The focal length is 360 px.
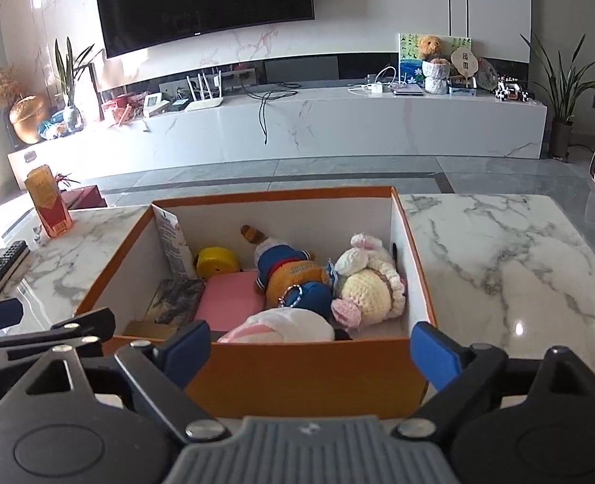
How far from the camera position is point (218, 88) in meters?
2.60

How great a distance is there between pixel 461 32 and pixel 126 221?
8.365 feet

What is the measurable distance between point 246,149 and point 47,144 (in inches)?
80.60

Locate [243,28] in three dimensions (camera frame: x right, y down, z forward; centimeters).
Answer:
(-42.0, -157.9, 230.5)

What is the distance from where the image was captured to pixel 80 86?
263.2cm

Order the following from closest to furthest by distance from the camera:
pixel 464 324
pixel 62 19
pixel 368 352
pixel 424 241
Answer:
pixel 368 352
pixel 464 324
pixel 424 241
pixel 62 19

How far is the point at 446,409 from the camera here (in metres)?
0.06

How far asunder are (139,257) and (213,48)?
2.51 meters

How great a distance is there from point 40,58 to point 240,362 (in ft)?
12.55

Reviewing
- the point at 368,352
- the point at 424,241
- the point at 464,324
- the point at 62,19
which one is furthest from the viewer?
the point at 62,19

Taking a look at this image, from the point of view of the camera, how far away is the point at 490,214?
1.846 ft

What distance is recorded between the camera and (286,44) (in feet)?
7.65

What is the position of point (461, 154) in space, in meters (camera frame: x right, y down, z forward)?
(1.176, -0.637, 2.335)

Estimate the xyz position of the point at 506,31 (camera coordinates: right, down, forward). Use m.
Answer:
(1.542, -1.593, 2.004)

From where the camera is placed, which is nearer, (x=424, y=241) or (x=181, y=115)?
(x=424, y=241)

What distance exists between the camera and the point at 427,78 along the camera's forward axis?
2259 millimetres

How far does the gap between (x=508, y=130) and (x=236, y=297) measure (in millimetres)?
2520

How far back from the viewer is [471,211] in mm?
575

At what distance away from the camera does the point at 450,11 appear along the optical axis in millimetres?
2026

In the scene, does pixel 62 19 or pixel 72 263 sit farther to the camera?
pixel 62 19

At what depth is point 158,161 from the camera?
268.8 cm

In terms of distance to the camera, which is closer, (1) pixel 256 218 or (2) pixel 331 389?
(2) pixel 331 389

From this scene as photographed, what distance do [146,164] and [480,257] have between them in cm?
278.4
